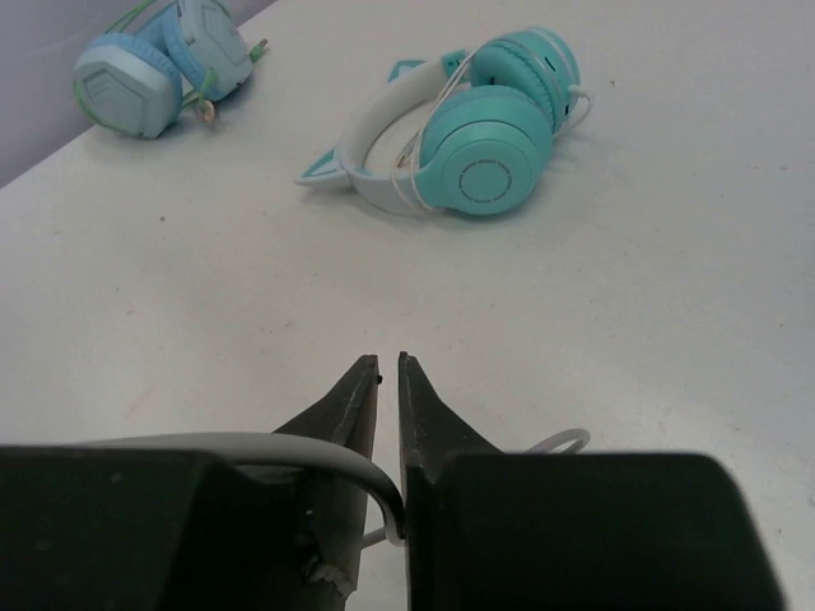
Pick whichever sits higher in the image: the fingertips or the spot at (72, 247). The spot at (72, 247).
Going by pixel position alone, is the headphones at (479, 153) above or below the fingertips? Above.
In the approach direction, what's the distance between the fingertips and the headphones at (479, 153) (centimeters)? About 18.7 centimeters.
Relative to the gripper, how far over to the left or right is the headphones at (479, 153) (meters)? Right: 0.049 meters.
